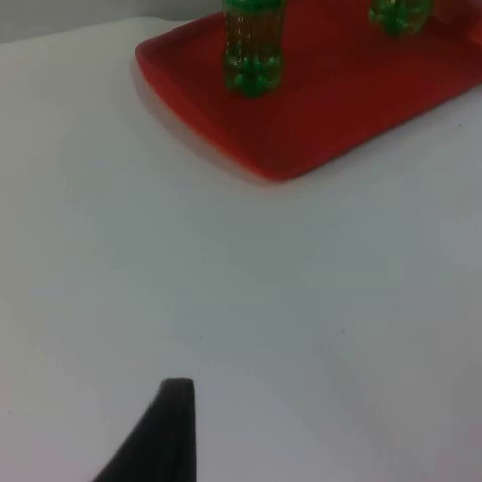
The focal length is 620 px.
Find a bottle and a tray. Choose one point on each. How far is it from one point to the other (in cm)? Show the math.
Bottle: at (252, 60), depth ≈ 60.8 cm
Tray: at (356, 82), depth ≈ 65.1 cm
Offset across the image ≈ 11.1 cm
Depth offset = 65.1 - 60.8 = 4.3 cm
Distance = sqrt(offset across the image^2 + depth offset^2) = sqrt(11.1^2 + 4.3^2) = 11.9 cm
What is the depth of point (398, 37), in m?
0.703
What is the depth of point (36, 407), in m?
0.426
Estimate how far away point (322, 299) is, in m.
0.481
